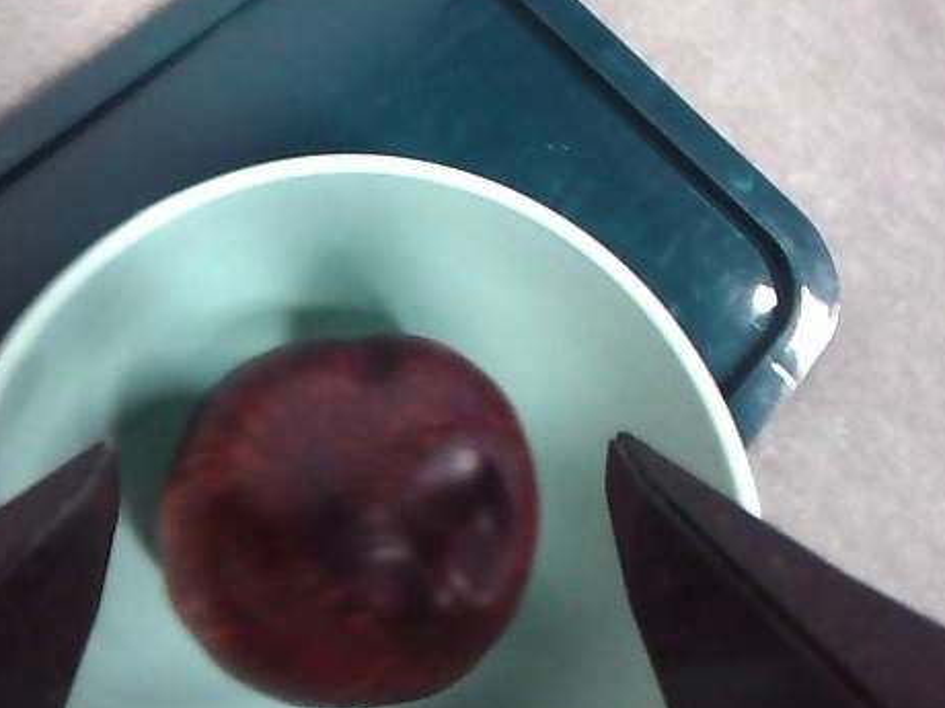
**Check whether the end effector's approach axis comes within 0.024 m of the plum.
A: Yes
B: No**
A

